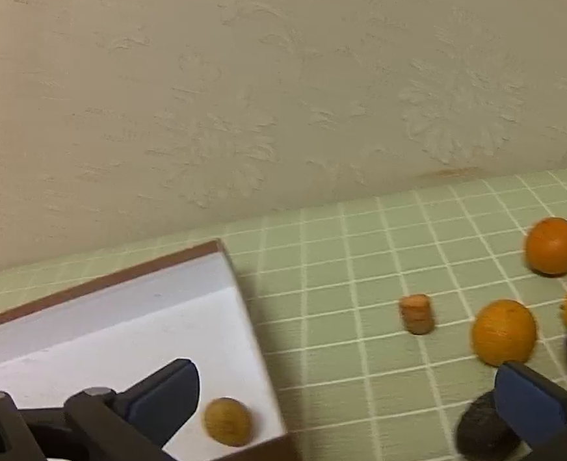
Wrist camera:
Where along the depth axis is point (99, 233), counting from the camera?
around 54.7 centimetres
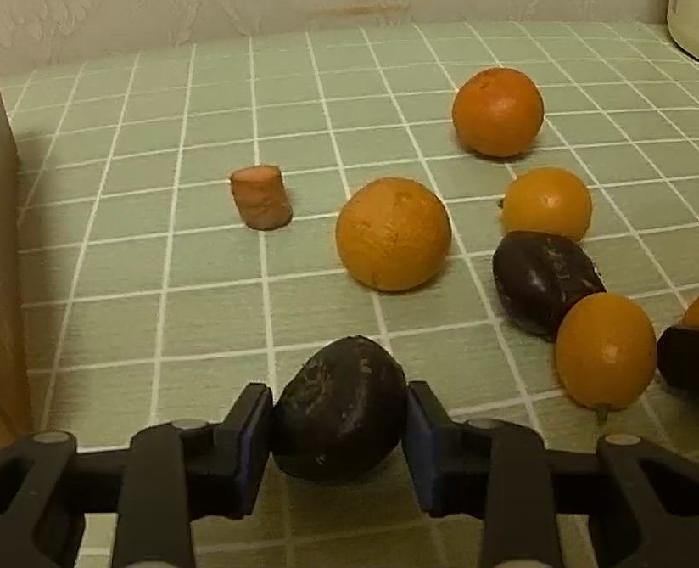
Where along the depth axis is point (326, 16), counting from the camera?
around 43.1 centimetres
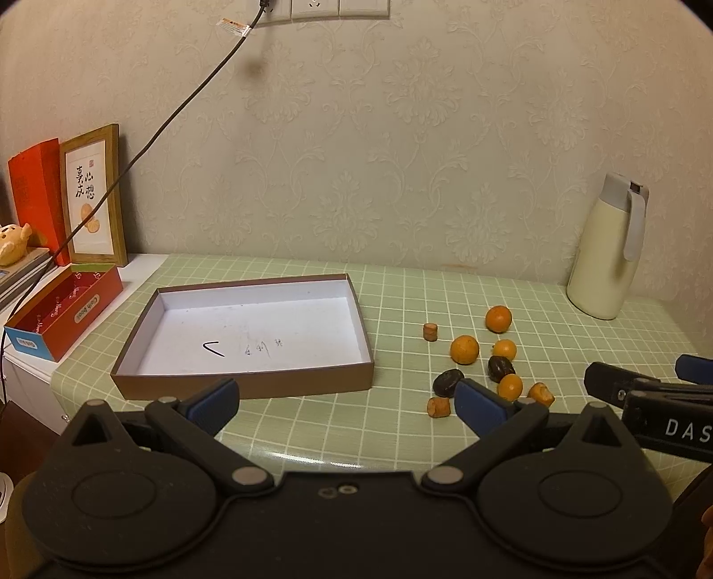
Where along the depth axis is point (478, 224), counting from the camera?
around 60.6 centimetres
